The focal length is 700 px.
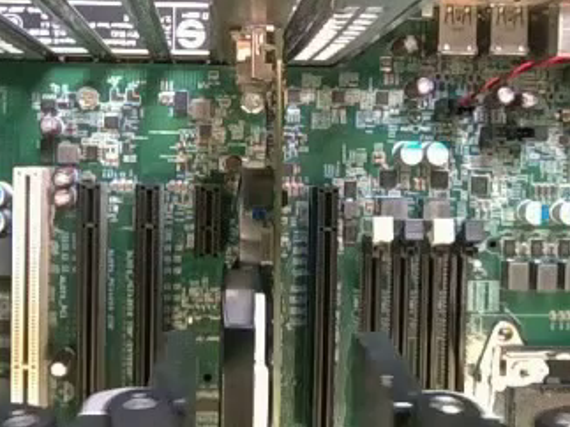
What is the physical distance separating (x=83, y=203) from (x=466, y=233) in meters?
0.131

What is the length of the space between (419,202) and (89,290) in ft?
0.399

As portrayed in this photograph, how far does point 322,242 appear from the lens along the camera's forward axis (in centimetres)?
24.7

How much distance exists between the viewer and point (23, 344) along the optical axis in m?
0.232

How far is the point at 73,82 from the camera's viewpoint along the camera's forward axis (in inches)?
9.47

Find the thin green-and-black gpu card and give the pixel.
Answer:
[247,419]

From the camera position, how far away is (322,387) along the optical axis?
25.2 centimetres

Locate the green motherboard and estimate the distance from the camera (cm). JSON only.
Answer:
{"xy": [509, 145], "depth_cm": 25.8}

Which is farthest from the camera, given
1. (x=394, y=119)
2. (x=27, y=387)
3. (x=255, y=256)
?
(x=394, y=119)

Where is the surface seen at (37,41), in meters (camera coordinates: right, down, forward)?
(-0.076, -0.053, 0.206)

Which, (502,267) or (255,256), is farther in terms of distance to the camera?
(502,267)

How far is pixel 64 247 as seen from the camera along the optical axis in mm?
242

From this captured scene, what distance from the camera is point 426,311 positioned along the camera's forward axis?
25.5 cm

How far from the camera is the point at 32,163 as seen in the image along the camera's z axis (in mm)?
240

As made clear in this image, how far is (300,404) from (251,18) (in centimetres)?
14.8

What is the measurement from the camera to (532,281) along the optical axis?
258 mm

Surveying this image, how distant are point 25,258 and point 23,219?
1.3 centimetres

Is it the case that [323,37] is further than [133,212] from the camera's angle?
No

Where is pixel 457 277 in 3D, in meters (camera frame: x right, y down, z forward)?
(0.061, 0.023, 0.256)
